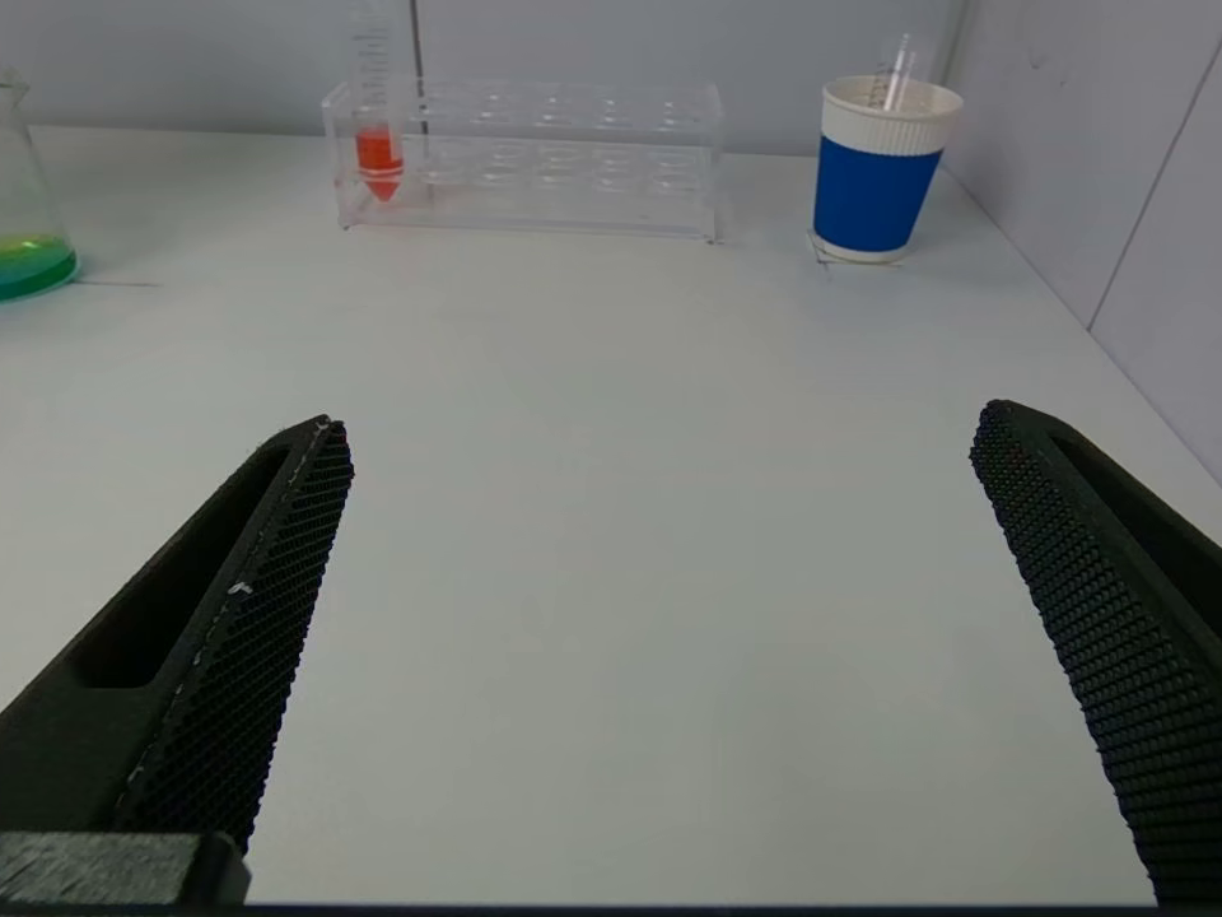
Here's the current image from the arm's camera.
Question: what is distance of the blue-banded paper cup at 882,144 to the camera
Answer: Around 45.2 centimeters

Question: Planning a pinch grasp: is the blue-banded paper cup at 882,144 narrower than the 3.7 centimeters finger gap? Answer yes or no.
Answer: No

